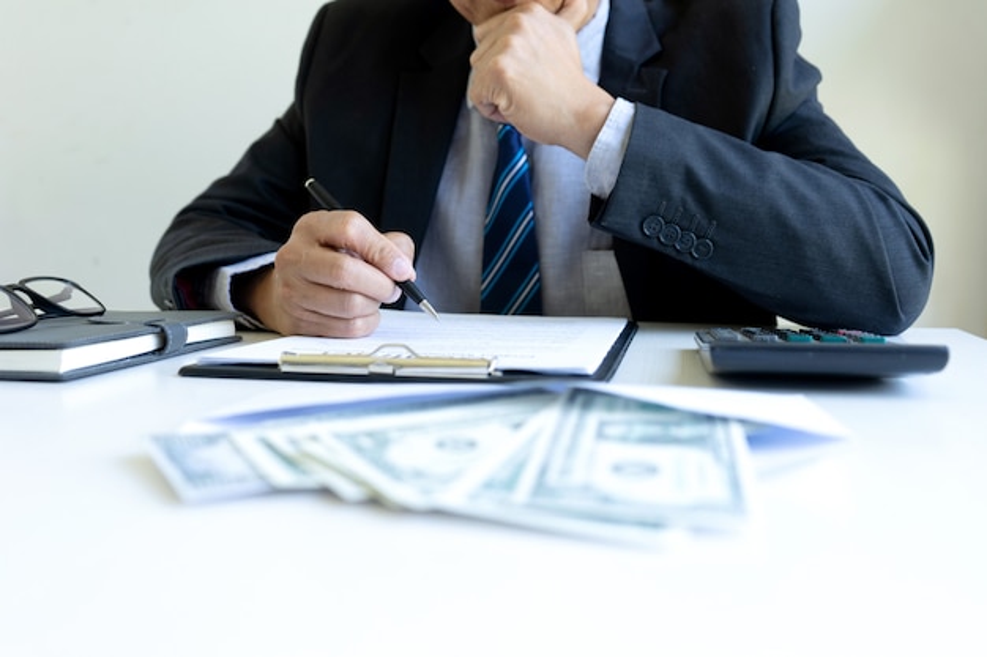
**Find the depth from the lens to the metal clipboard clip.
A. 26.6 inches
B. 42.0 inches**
A

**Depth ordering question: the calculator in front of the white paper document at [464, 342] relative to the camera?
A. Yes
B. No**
A

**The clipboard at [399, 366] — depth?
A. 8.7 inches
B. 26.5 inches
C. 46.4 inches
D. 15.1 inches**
B

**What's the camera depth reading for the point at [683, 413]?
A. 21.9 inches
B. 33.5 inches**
A

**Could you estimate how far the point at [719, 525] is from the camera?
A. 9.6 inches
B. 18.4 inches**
B

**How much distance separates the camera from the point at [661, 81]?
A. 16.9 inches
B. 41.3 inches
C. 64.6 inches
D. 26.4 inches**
B

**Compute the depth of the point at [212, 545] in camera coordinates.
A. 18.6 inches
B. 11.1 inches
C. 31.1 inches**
A

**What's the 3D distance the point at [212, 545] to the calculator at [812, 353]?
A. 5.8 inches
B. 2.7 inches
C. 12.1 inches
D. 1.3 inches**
C

